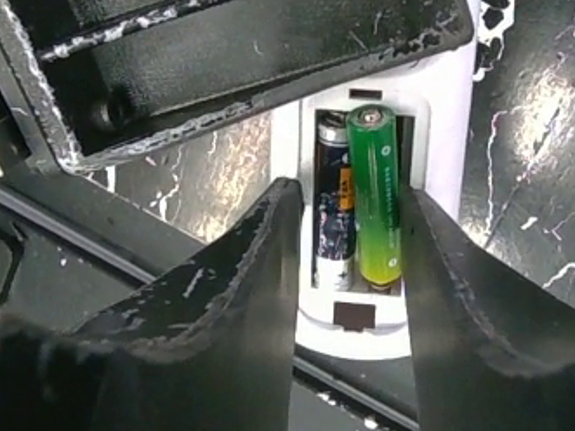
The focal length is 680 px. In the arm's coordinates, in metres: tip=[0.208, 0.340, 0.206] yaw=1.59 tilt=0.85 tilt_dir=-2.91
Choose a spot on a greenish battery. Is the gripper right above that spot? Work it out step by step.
Greenish battery: pixel (372, 124)
Going straight down, the gripper lands at: (346, 210)
Offset right in the image ≈ 0.007 m
Offset up in the image ≈ 0.020 m
Image right, in the arm's axes = (cos(yaw), sin(yaw)) = (cos(1.59), sin(1.59)) = (-0.019, 1.000)
Image up, in the arm's axes = (-sin(yaw), cos(yaw)) = (-1.000, -0.019)
Move = offset right × image right + offset up × image up = 0.007 × (-0.019, 1.000) + 0.020 × (-1.000, -0.019) = (-0.020, 0.007) m
Goal = tip + move = (0.208, 0.340) + (-0.020, 0.007) = (0.188, 0.347) m
Length of the move = √((-0.020)² + 0.007²) = 0.021 m
Lined up (within 0.02 m)? 0.021 ≥ 0.02, so no
